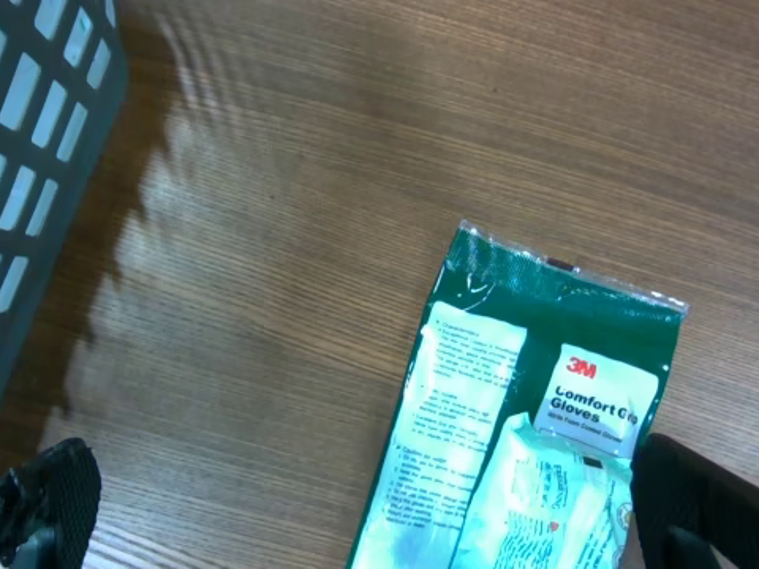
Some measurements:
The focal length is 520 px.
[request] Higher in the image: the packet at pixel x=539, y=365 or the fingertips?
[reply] In the image, the packet at pixel x=539, y=365 appears higher than the fingertips.
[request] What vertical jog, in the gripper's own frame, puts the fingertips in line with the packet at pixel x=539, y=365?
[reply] Go 85 mm down.
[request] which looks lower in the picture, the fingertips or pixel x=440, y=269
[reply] The fingertips are lower in the picture.
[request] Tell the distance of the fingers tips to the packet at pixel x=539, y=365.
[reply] I estimate 198 mm.
